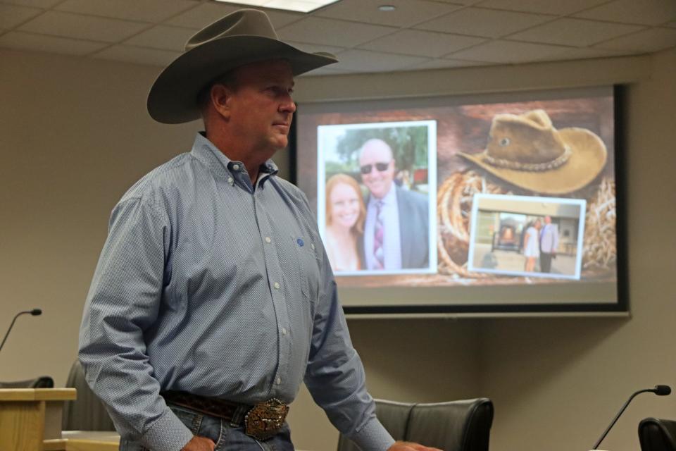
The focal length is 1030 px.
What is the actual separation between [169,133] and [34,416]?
375 cm

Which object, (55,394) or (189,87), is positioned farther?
(55,394)

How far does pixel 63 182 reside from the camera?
21.5ft

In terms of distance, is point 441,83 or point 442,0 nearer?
point 442,0

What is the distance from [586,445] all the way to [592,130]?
205 centimetres

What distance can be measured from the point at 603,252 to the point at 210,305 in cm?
516

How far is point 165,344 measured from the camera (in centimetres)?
173

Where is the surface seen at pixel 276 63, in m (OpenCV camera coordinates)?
(-0.11, -0.30, 1.91)

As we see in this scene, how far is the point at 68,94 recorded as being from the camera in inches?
259

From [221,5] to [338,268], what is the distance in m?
2.14

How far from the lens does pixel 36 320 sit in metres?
6.42

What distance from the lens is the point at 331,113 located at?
7047 millimetres

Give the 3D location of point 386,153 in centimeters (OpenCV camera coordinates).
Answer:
(33, -48, 695)

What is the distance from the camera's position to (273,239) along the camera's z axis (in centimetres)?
187

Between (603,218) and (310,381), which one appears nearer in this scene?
(310,381)

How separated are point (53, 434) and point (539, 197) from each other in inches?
160

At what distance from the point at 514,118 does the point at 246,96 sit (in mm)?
5084

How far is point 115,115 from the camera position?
22.0ft

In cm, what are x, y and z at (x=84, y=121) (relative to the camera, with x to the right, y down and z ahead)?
(-163, -67, 660)

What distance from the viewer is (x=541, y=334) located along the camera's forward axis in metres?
7.04

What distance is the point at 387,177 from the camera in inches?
273

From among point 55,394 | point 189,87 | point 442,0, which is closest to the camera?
point 189,87

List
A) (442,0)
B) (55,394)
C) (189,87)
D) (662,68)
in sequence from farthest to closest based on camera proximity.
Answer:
(662,68), (442,0), (55,394), (189,87)
